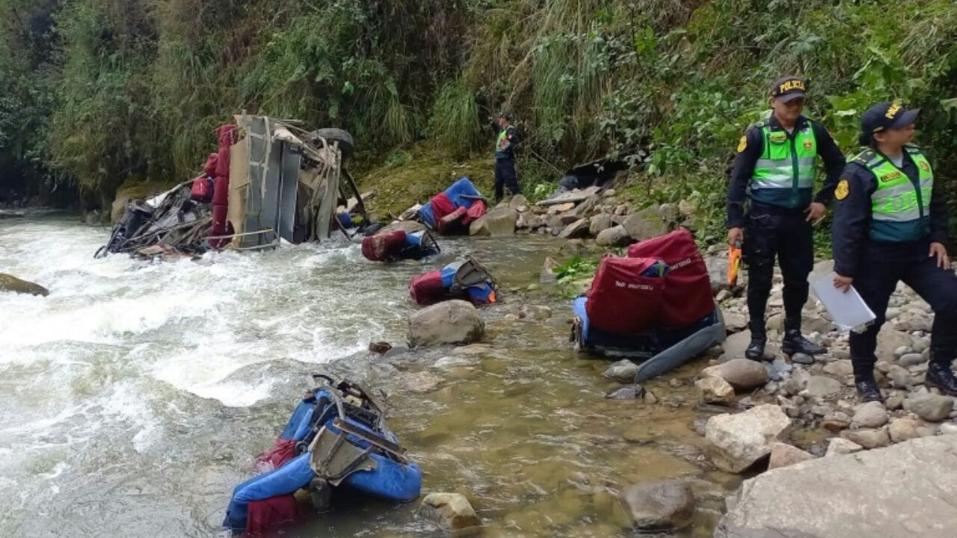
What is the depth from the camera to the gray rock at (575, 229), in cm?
935.2
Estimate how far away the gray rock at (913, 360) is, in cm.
393.3
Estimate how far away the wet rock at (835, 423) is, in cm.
352.9
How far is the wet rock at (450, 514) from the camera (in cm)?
306.1
